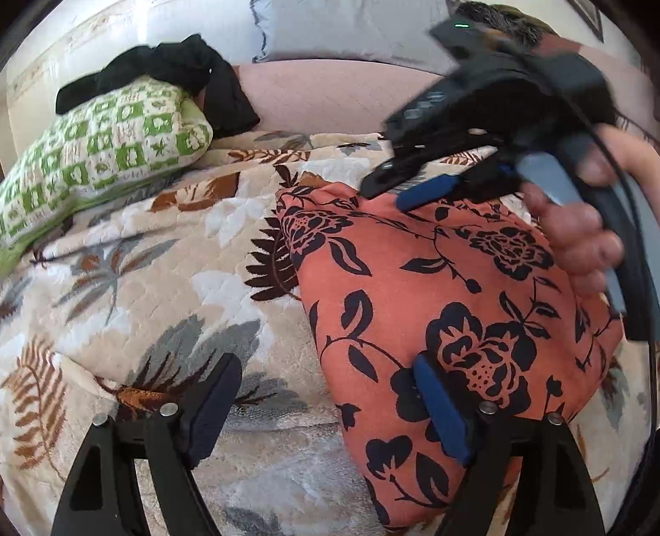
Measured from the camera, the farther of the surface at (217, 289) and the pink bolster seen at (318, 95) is the pink bolster seen at (318, 95).
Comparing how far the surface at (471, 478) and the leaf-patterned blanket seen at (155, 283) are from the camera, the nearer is the surface at (471, 478).
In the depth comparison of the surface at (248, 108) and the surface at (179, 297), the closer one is the surface at (179, 297).
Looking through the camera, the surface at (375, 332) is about 12.0 cm away.
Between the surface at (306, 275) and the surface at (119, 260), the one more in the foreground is the surface at (306, 275).
